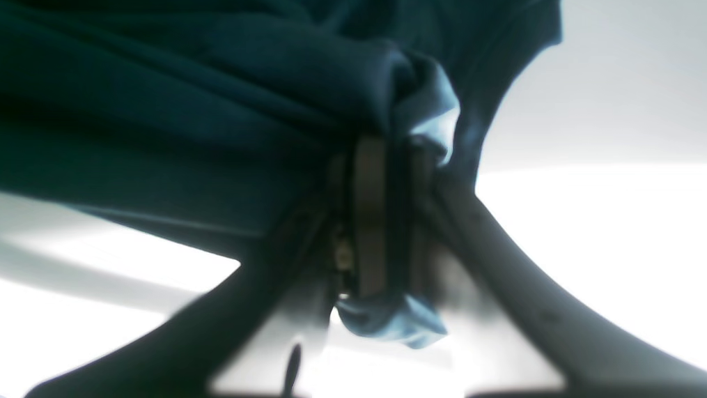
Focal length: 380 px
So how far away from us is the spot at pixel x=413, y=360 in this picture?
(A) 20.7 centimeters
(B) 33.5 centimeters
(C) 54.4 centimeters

A

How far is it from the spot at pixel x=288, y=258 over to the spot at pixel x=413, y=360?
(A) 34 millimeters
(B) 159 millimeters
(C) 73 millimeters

B

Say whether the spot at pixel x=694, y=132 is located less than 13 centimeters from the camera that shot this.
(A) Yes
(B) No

B

